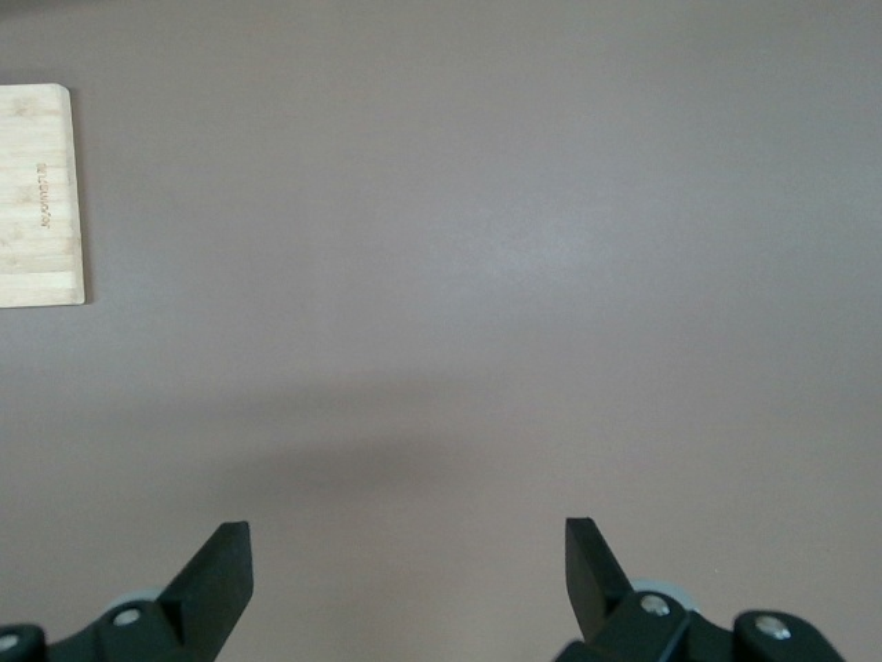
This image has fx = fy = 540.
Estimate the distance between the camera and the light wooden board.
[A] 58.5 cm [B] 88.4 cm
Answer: [A]
